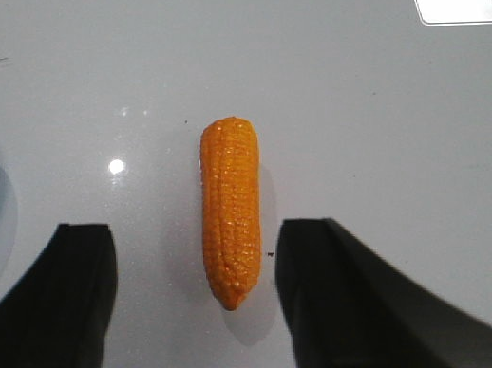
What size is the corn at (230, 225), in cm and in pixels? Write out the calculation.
Physical size: about 13.2 cm
Edges: (228, 118), (233, 309)
Size in the image = sqrt((233 - 228)^2 + (309 - 118)^2) = 191 px
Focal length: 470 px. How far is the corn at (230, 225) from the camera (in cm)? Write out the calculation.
Distance from the camera = focal length * physical size / size in the image = 470 * 13.2 / 191 = 32.5 cm
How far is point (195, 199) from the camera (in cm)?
36.0
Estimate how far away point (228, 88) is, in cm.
41.8
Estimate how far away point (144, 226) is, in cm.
35.2
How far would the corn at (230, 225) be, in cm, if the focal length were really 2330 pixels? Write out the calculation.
Distance from the camera = focal length * physical size / size in the image = 2330 * 13.2 / 191 = 161.0 cm
